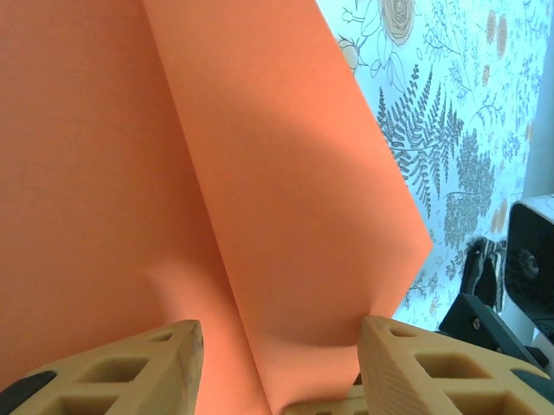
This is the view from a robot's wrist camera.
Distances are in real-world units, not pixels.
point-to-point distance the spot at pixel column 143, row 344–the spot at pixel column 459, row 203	11.3 in
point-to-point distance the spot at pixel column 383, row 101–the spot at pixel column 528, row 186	21.0 in
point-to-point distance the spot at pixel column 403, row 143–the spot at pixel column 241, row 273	5.7 in
